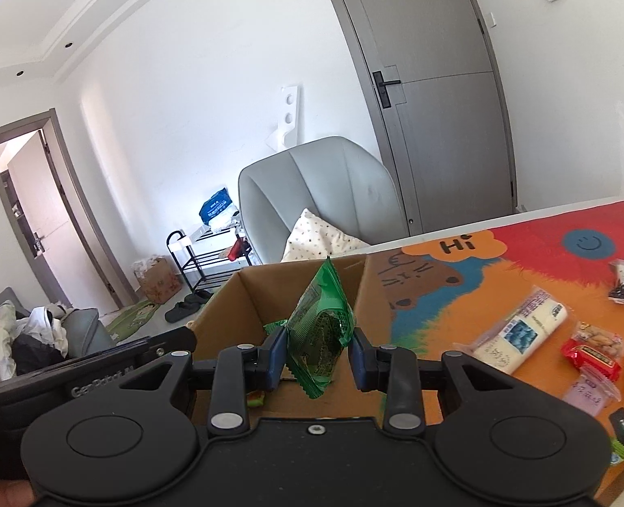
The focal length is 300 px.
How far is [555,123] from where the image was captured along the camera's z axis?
95.6 cm

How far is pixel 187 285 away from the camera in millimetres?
2430

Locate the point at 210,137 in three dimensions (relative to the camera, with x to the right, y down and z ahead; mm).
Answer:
(-688, -785, 1875)

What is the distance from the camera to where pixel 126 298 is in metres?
2.47

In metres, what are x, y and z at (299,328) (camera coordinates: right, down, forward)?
(-0.005, 0.033, 0.129)

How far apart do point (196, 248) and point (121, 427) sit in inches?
96.22

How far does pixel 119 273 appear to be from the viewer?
2366mm

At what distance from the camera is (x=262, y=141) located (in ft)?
6.05

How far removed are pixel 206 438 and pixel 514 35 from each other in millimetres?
1800

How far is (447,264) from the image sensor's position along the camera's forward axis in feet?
1.30

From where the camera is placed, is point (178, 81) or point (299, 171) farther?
point (178, 81)

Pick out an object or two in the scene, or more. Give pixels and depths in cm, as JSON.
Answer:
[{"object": "tabletop", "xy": [511, 285], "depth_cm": 31.0}, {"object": "grey armchair", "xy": [324, 188], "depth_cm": 91.9}, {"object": "open cardboard box", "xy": [235, 302], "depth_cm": 31.9}, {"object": "green snack packet", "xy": [320, 330], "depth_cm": 12.8}]

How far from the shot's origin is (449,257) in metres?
0.41

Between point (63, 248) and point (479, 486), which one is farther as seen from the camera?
point (63, 248)

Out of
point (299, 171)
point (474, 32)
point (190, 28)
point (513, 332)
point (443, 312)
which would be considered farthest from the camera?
point (190, 28)

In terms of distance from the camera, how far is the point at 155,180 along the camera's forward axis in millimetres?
2097

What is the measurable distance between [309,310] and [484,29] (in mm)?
2032

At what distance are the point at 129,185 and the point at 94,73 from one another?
108.2 centimetres
